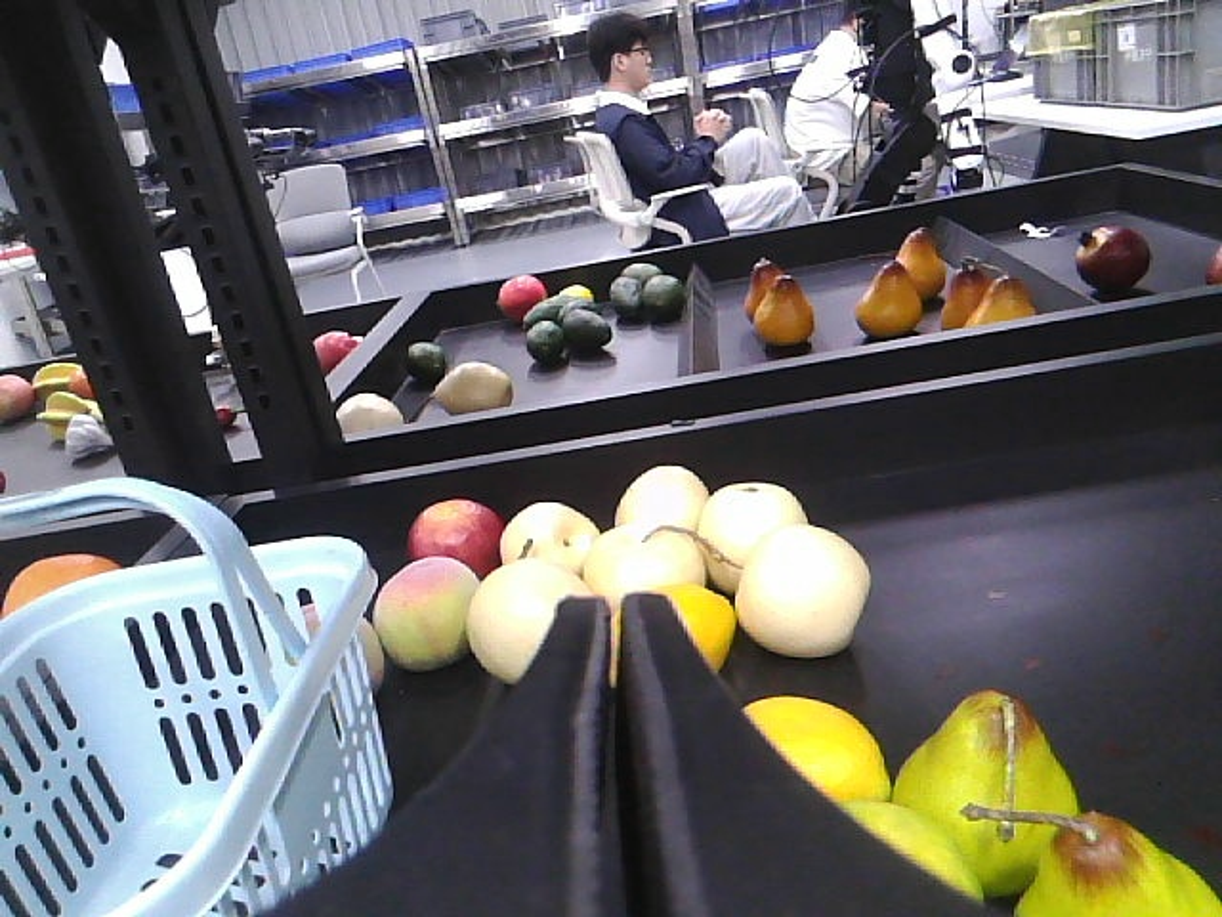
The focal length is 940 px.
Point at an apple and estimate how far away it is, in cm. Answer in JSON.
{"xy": [1114, 253], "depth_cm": 109.7}
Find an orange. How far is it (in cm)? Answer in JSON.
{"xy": [52, 572], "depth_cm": 73.9}
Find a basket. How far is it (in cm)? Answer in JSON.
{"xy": [193, 755], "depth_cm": 55.5}
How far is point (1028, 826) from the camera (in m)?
0.384
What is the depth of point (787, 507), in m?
0.656
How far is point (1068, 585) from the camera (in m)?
0.614
